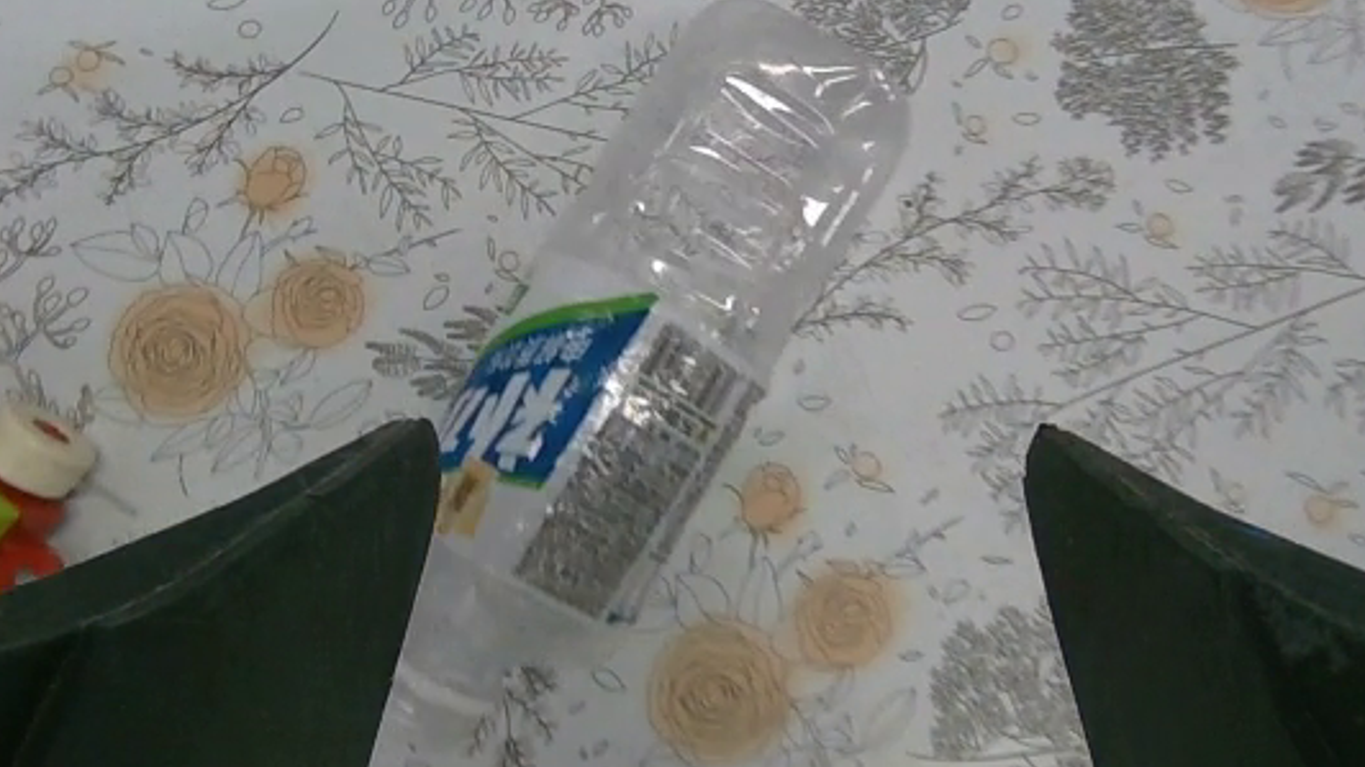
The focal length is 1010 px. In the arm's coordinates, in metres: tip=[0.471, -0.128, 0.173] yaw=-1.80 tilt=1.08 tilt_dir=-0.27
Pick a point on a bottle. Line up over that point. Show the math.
Bottle: at (617, 383)
Spot straight below the gripper: (709, 478)
Error right in the image ≈ -0.021 m
Error up in the image ≈ 0.020 m
Image right, in the arm's axes = (cos(yaw), sin(yaw)) = (cos(-1.80), sin(-1.80)) = (-0.227, -0.974)
Image up, in the arm's axes = (-sin(yaw), cos(yaw)) = (0.974, -0.227)
Move = error right × image right + error up × image up = -0.021 × (-0.227, -0.974) + 0.020 × (0.974, -0.227) = (0.024, 0.016) m
Goal = tip + move = (0.471, -0.128) + (0.024, 0.016) = (0.495, -0.112) m
Distance to move = √(0.024² + 0.016²) = 0.029 m
Lined up before moving (within 0.02 m)? 0.029 ≥ 0.02, so no
